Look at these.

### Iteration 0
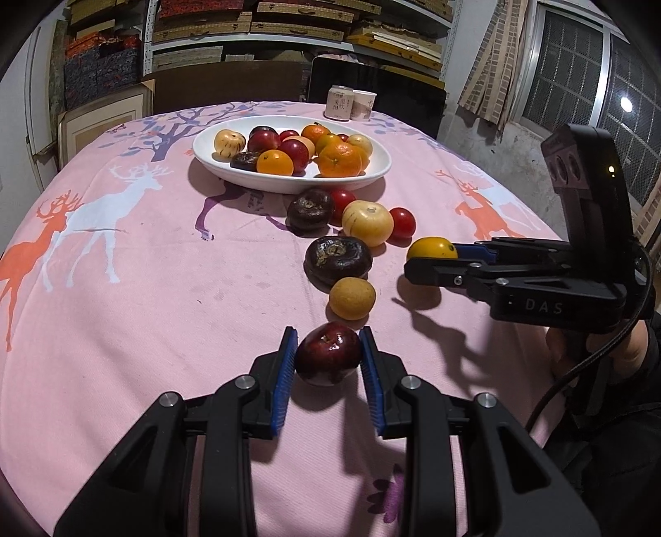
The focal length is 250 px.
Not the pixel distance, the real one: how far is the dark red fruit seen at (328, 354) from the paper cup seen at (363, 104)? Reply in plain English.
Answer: approx 65.4 centimeters

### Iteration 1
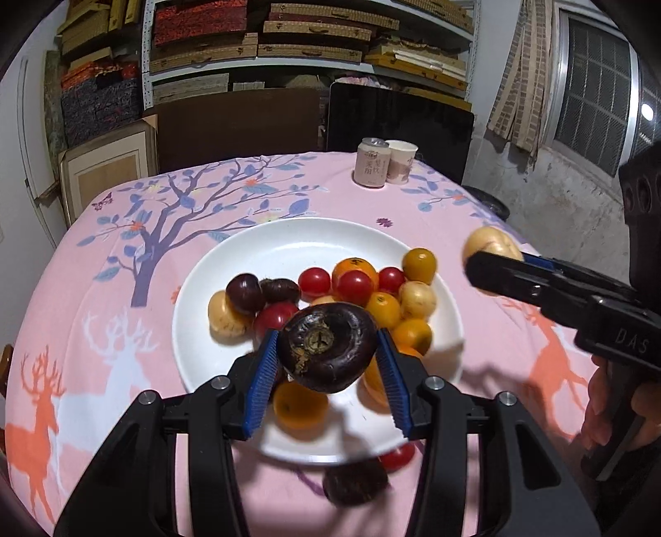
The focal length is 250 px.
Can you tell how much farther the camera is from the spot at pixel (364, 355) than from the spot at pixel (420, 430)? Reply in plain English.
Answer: Something like 4.4 centimeters.
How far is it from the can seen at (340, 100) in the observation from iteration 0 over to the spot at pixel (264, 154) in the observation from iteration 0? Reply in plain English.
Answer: About 42.9 centimeters, straight-line.
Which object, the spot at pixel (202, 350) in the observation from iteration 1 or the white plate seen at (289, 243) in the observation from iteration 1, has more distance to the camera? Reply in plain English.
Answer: The white plate seen at (289, 243) in the observation from iteration 1, I'd say.
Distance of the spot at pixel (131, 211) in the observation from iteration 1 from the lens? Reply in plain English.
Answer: Roughly 35.3 centimeters.
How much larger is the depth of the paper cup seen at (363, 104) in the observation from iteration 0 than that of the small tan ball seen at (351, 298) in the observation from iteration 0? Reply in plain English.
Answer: About 40.3 centimeters.
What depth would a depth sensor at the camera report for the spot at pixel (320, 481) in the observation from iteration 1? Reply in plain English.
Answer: It's about 13.4 centimeters away.
